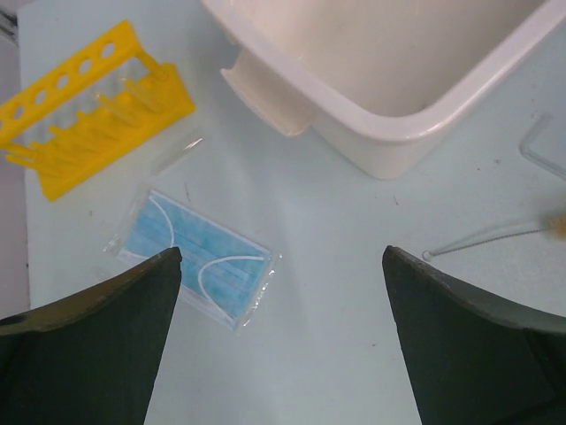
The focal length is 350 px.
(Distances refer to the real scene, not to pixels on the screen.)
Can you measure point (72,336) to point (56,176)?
It comes to 463 mm.
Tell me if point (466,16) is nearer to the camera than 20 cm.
No
